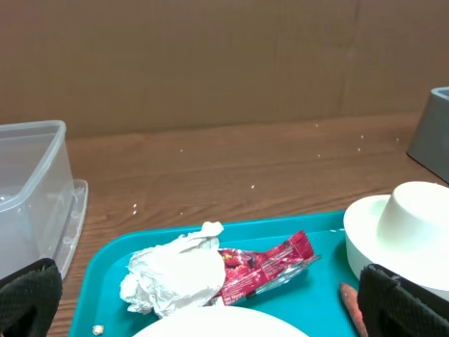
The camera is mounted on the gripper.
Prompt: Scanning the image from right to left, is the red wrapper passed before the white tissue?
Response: yes

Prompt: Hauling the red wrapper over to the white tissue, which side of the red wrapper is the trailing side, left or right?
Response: right

